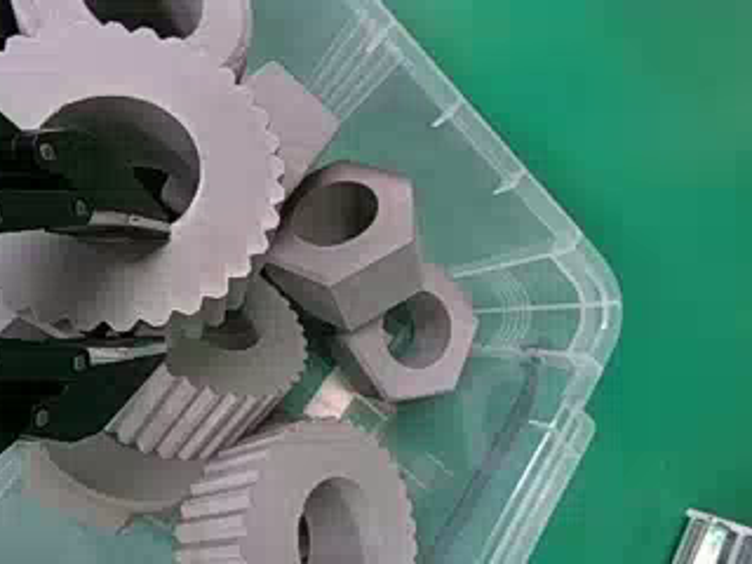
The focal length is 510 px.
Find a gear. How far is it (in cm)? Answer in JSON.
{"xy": [311, 475], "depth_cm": 22.1}
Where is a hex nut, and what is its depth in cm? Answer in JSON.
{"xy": [341, 254], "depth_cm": 26.8}
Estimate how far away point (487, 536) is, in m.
0.236
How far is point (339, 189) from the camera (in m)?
0.300
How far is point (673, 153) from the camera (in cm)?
53.5
